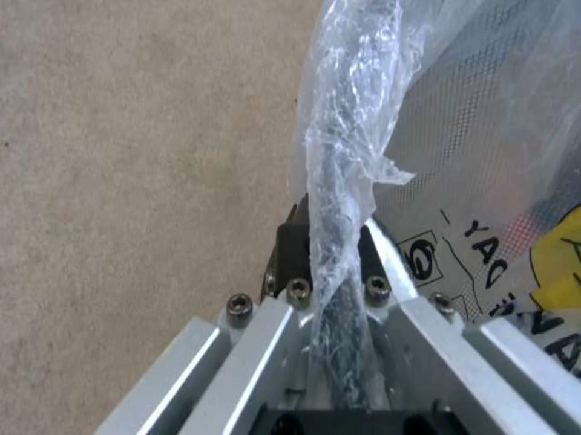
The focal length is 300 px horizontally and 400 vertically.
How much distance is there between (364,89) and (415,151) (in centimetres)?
13.6

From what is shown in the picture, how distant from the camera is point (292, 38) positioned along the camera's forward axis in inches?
21.53

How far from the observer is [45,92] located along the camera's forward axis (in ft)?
1.397

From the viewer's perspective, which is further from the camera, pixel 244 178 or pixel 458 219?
pixel 244 178

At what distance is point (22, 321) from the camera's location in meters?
0.323

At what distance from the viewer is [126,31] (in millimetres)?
494

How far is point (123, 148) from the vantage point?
41.2 centimetres

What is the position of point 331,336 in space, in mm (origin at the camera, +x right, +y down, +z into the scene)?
(13, 28, 96)

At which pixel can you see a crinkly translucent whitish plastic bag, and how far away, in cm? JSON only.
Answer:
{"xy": [485, 150], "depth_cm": 20.7}

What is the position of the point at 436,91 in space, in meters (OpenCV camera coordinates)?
(0.096, -0.064, 0.195)

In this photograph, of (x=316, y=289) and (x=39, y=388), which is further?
(x=39, y=388)

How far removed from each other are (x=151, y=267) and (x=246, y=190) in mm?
147

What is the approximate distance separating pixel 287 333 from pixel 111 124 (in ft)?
1.459

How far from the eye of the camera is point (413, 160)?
22.5cm

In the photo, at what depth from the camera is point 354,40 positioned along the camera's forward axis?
0.342 ft

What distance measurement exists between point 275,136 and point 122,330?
0.289 meters

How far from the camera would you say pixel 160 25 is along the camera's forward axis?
0.510 meters

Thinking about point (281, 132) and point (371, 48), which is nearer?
point (371, 48)
